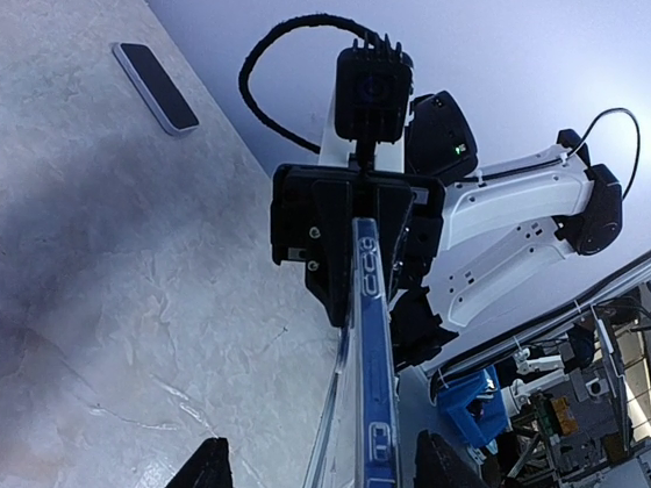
Query: Camera distance of the surface at (542, 70)?
Result: The camera is 23.2 inches from the surface at (542, 70).
Query: the depth at the surface at (74, 210)?
Result: About 11.3 inches from the camera.
Query: What's the distance from my viewpoint to the surface at (234, 318)?
Result: The camera is 15.8 inches from the surface at (234, 318).
